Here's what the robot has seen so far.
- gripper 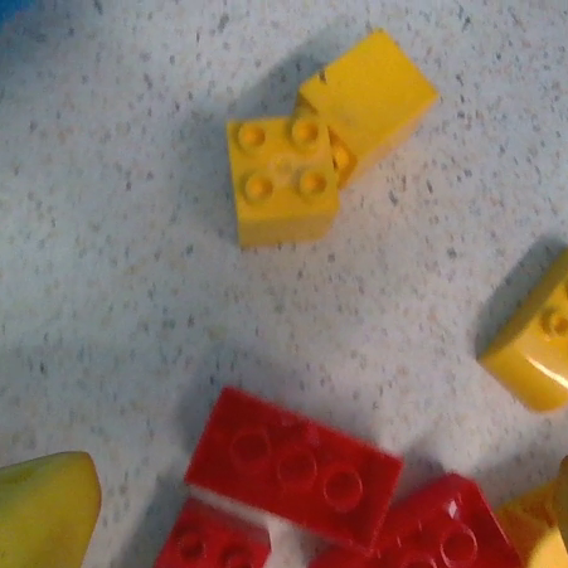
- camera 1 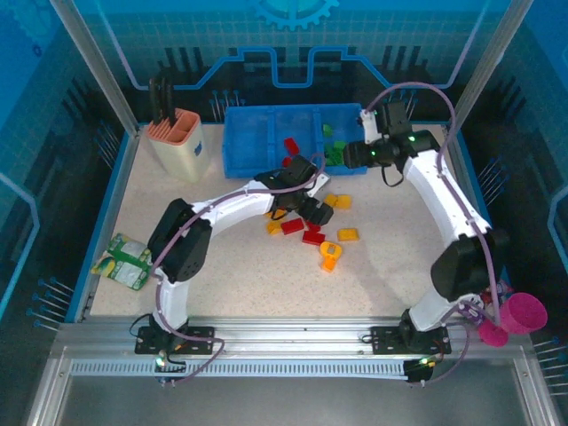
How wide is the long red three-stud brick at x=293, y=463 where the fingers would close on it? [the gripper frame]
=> Approx. 3.1 cm.
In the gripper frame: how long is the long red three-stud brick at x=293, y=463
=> Approx. 6.3 cm.
